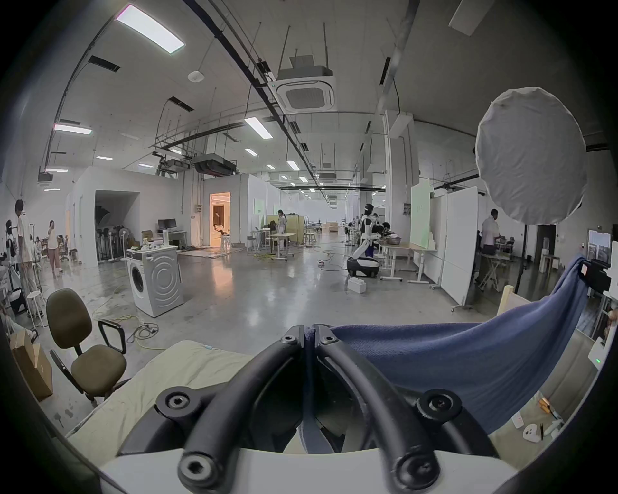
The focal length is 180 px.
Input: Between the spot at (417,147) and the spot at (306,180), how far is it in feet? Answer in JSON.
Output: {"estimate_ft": 15.1}
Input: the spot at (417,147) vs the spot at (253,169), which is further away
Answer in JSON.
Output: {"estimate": "spot at (253,169)"}
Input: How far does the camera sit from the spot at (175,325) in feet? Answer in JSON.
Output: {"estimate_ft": 5.4}
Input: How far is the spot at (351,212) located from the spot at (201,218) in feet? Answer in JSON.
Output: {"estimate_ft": 20.1}
